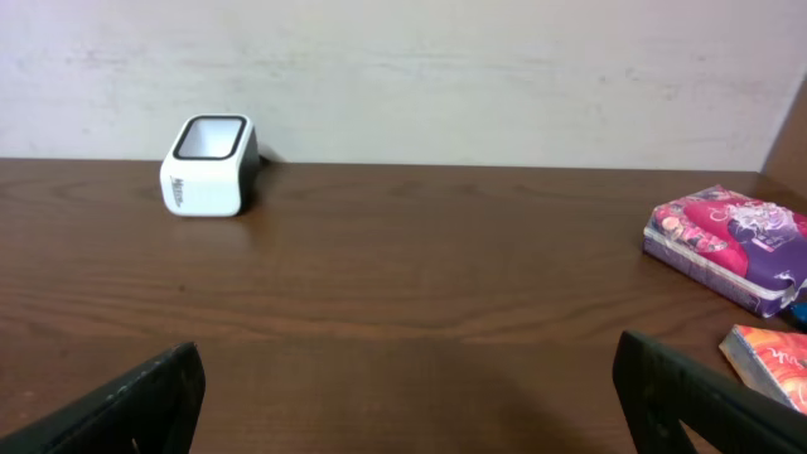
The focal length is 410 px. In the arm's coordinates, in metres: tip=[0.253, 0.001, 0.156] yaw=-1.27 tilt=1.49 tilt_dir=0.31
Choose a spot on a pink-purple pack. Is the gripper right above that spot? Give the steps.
Pink-purple pack: at (726, 237)
Where the gripper would land: below the image
Gap right in the image ≈ 0.286 m
Gap up in the image ≈ 0.244 m
Image right, in the arm's axes = (cos(yaw), sin(yaw)) = (cos(-1.27), sin(-1.27)) = (0.296, -0.955)
Image up, in the arm's axes = (-sin(yaw), cos(yaw)) = (0.955, 0.296)
Move = gap right × image right + gap up × image up = 0.286 × (0.296, -0.955) + 0.244 × (0.955, 0.296) = (0.318, -0.201) m
New position = tip + move = (0.253, 0.001) + (0.318, -0.201) = (0.571, -0.200) m
Length of the move = √(0.318² + (-0.201)²) = 0.376 m
Lined up (within 0.02 m)? 0.376 ≥ 0.02, so no
